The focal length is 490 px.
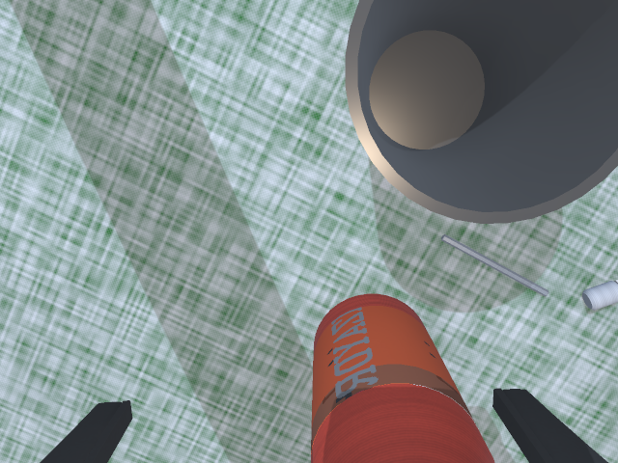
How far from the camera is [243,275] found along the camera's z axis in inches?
8.67

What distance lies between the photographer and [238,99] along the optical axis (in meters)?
0.203

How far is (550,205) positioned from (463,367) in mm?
128

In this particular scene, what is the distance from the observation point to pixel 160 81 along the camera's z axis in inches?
7.97

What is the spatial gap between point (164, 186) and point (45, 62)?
0.069 meters

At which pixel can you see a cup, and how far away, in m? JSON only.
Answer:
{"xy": [487, 101], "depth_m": 0.194}

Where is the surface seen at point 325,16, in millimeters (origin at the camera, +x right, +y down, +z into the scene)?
(7, -87, 196)

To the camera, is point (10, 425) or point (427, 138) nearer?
point (427, 138)

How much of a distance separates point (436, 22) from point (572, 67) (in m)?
0.059

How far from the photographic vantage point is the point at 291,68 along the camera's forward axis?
0.657ft

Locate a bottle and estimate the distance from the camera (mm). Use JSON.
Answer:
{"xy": [385, 391], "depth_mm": 141}

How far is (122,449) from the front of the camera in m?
0.241

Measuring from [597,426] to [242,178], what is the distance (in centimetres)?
20.5

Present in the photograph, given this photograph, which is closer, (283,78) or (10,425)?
(283,78)

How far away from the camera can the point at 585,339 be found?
0.223 meters

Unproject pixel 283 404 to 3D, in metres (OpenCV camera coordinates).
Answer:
(-0.012, 0.083, 0.234)

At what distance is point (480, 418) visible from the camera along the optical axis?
0.233 meters

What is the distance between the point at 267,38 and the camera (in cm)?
19.8
